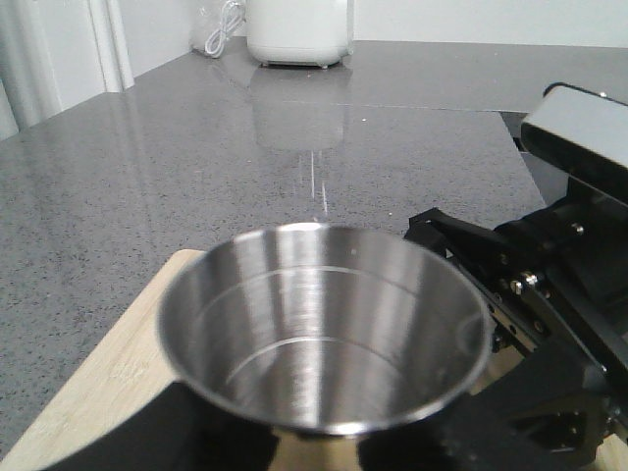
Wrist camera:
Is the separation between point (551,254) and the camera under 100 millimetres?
No
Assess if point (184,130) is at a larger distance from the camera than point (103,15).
No
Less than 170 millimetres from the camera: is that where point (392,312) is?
Yes
